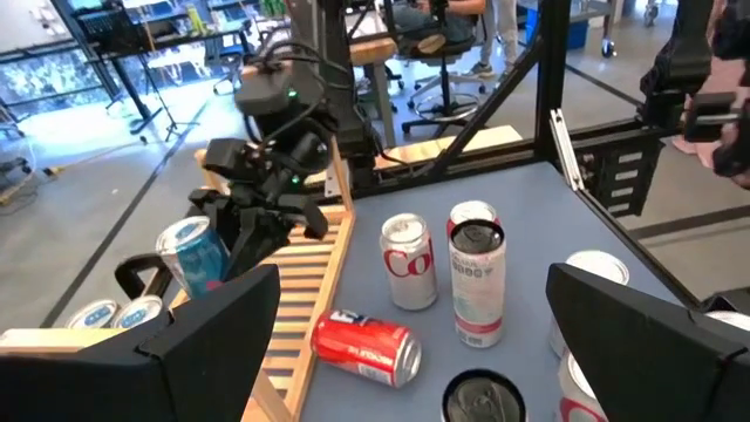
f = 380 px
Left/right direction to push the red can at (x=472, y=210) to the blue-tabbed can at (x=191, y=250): left.
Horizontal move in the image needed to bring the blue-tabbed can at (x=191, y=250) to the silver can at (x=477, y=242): right.
